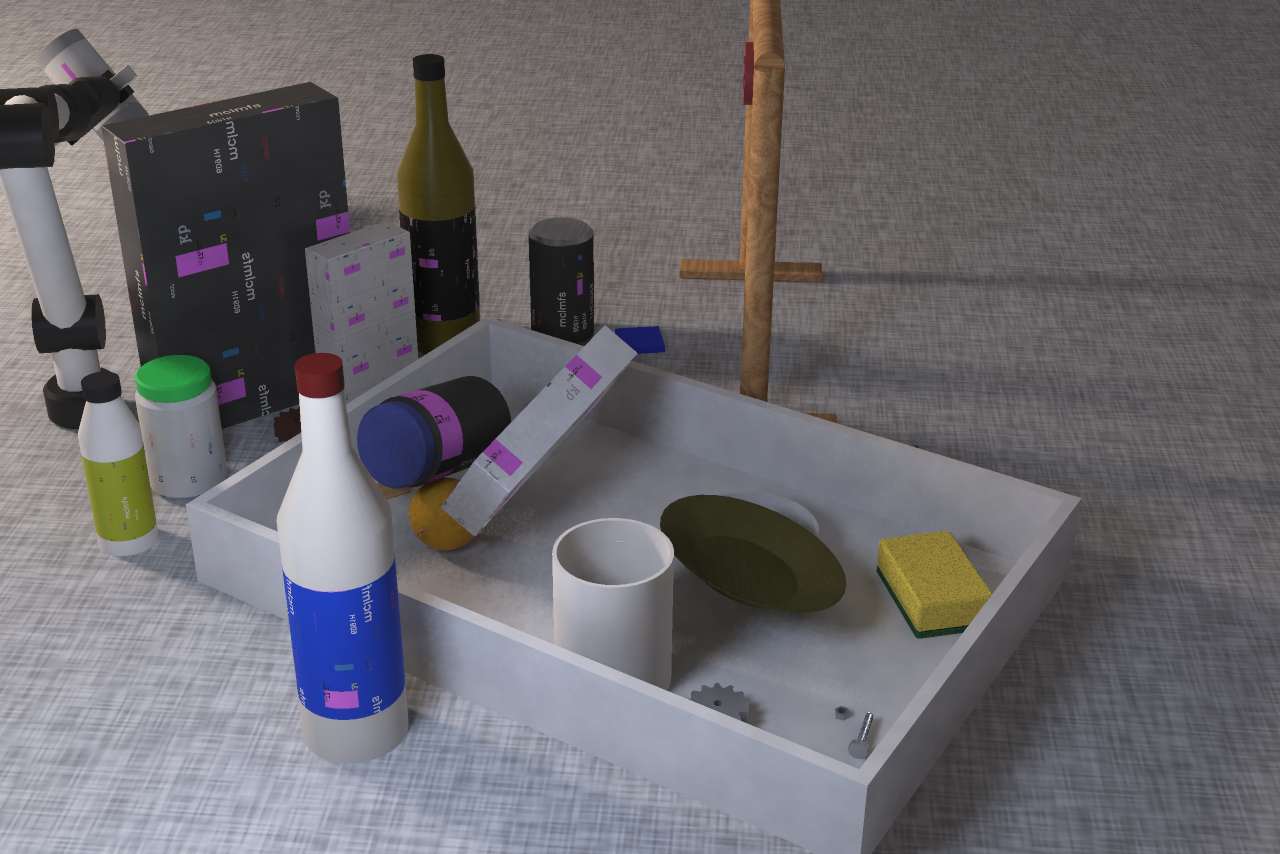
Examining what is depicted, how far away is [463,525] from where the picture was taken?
1.35 metres

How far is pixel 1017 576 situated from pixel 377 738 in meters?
0.49

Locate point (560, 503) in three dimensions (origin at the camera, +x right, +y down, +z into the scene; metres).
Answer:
(-0.070, 0.067, 1.464)

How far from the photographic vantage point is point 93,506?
1.38 meters

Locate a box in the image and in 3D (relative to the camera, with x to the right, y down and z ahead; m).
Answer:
(537, 431), at (-0.082, 0.004, 1.333)

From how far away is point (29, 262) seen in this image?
4.799 feet

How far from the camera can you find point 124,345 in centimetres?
172.2

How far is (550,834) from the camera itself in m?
1.12

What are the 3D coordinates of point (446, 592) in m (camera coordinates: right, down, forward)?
(-0.157, 0.134, 1.348)

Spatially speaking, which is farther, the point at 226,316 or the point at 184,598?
the point at 226,316

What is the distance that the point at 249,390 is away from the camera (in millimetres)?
1576

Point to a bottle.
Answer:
[115, 469]

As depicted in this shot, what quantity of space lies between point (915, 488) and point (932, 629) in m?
0.16

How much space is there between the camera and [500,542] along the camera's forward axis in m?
1.41

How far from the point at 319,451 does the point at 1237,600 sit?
75.9cm

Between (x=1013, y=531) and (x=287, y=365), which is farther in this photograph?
(x=287, y=365)

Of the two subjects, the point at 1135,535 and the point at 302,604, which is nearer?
the point at 302,604

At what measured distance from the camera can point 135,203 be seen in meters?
1.43

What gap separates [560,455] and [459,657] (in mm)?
349
